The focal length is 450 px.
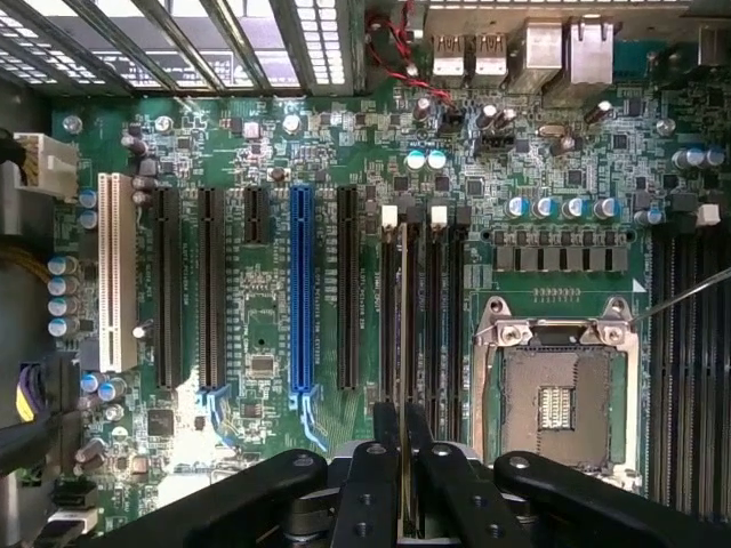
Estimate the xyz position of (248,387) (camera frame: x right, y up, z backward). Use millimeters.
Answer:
(-54, -50, -208)

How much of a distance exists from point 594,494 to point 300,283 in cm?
13.9

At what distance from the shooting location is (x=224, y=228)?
0.664ft

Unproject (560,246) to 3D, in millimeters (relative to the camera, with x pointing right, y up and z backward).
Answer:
(89, 15, -204)

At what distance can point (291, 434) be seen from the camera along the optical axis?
20.8cm

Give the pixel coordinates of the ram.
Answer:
(401, 331)

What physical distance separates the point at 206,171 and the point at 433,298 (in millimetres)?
119

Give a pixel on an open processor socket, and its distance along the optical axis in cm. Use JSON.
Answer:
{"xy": [561, 399], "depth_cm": 20.6}

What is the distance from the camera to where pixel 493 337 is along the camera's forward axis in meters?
0.205

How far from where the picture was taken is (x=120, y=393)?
0.204 metres

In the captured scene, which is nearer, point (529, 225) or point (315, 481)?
point (315, 481)

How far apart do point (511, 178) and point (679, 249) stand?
0.270 feet

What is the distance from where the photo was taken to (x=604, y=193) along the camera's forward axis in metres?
0.205

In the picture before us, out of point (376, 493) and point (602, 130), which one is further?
point (602, 130)

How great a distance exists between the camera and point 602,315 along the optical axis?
0.676 feet

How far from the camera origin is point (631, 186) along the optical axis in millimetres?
205

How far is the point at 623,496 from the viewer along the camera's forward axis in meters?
0.086

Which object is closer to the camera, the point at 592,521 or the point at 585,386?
the point at 592,521

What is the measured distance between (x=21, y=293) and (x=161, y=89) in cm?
10.9
